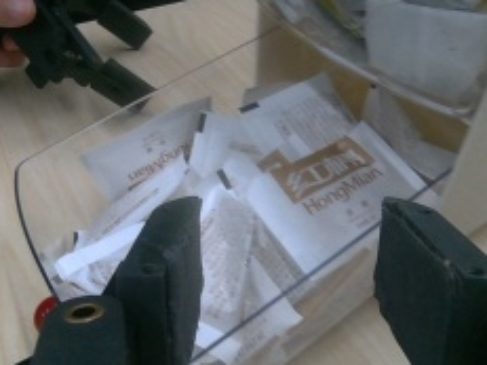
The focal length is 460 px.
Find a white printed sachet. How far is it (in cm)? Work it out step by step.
Location: (135, 155)
Opposite edges: (94, 179), (195, 125)
Apparent size = sqrt((195 - 94)^2 + (179 - 125)^2) = 115 px
Actual size: about 5.4 cm
Distance = focal length * actual size / apparent size = 460 * 5.4 / 115 = 21.6 cm
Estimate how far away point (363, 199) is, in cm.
18.5
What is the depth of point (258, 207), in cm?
18.3
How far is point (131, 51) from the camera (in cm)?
38.0
